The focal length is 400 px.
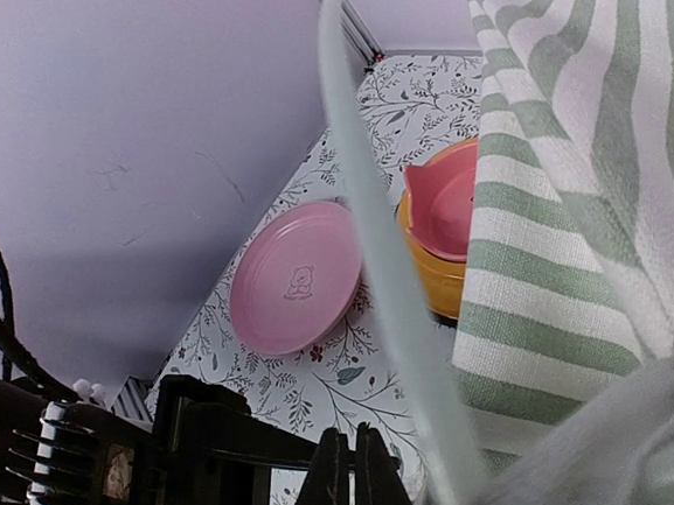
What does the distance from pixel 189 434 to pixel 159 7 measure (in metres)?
0.54

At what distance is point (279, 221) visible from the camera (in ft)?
1.72

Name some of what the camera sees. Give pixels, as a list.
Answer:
- thin white curved pole (380, 266)

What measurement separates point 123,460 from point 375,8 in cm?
68.2

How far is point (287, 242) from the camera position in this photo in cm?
51.6

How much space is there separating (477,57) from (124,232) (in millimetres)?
569

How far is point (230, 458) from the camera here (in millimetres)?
140

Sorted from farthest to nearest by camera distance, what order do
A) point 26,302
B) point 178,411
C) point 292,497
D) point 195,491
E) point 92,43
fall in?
point 26,302
point 92,43
point 292,497
point 178,411
point 195,491

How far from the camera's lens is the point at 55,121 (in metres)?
0.41

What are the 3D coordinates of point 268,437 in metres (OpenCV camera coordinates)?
(-0.027, 0.073, 0.144)

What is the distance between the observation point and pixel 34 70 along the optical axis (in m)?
0.37

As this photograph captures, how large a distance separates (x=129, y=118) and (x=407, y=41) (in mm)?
462

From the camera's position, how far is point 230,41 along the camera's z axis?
530 millimetres

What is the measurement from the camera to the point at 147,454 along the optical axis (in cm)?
10.7

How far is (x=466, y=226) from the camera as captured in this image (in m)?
0.36

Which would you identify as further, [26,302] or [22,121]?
[26,302]

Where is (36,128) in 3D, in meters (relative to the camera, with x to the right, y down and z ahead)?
(-0.389, -0.156, 0.396)

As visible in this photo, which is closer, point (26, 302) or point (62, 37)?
point (62, 37)
